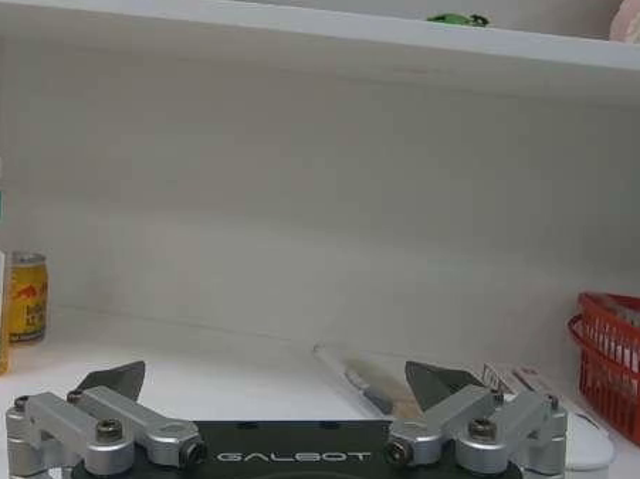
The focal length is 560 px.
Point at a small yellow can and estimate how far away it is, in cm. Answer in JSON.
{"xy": [26, 299], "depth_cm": 57.9}
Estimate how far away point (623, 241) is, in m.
0.644
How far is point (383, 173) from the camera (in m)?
0.657
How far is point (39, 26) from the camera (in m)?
0.532
